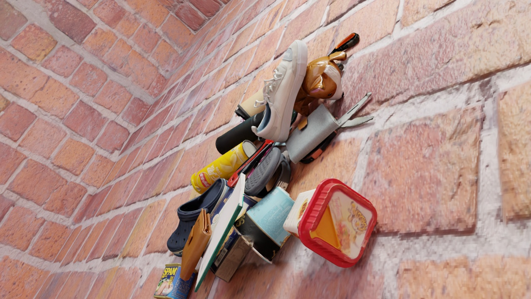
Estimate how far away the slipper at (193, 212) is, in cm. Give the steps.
Edges: (221, 178), (169, 250)
Physical span parallel to the image plane ≈ 24.1 cm
Span in pixels = √((221 − 169)² + (250 − 178)²) = 89 px
Focal length ≈ 380 px
Distance from the camera = focal length × physical span ÷ span in pixels = 380 × 24.1 ÷ 89 = 102.9 cm
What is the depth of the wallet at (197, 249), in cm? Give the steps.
Edges: (208, 213), (181, 278)
Physical span parallel to the image plane ≈ 16.2 cm
Span in pixels = √((208 − 181)² + (278 − 213)²) = 70 px
Distance from the camera = focal length × physical span ÷ span in pixels = 380 × 16.2 ÷ 70 = 87.9 cm
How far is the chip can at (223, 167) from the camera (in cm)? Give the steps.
Edges: (193, 188), (255, 147)
Physical span parallel to the image plane ≈ 21.4 cm
Span in pixels = √((255 − 193)² + (188 − 147)²) = 74 px
Distance from the camera = focal length × physical span ÷ span in pixels = 380 × 21.4 ÷ 74 = 109.9 cm
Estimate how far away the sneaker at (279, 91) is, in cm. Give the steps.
Edges: (296, 39), (268, 139)
Physical span parallel to the image plane ≈ 24.2 cm
Span in pixels = √((296 − 268)² + (139 − 39)²) = 104 px
Distance from the camera = focal length × physical span ÷ span in pixels = 380 × 24.2 ÷ 104 = 88.4 cm
